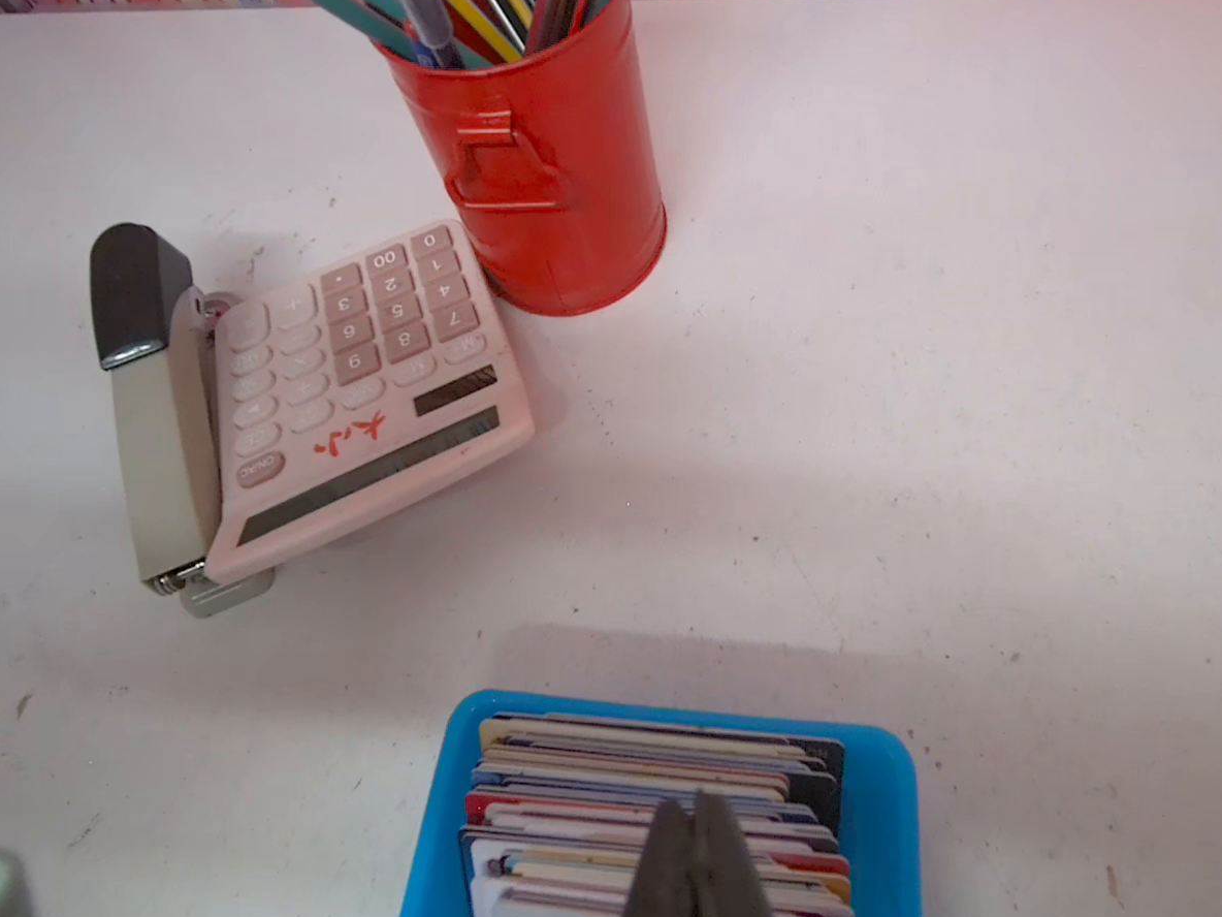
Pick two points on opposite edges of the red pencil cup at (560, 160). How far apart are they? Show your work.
Physical size: about 8.0 cm
Endpoints: (447, 192), (649, 136)
Size in the image = sqrt((649 - 447)^2 + (192 - 136)^2) = 210 px
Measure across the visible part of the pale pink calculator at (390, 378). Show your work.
Physical size: about 11.7 cm
Endpoints: (220, 449), (503, 331)
Size in the image = sqrt((503 - 220)^2 + (449 - 331)^2) = 307 px
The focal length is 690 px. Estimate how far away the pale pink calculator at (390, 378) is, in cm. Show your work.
Depth = focal length * physical size / size in the image = 690 * 11.7 / 307 = 26.3 cm
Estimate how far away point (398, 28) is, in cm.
22.6
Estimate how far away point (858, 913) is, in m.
0.177
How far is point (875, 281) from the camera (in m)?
0.308
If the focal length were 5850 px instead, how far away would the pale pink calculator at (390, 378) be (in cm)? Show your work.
Depth = focal length * physical size / size in the image = 5850 * 11.7 / 307 = 222.9 cm
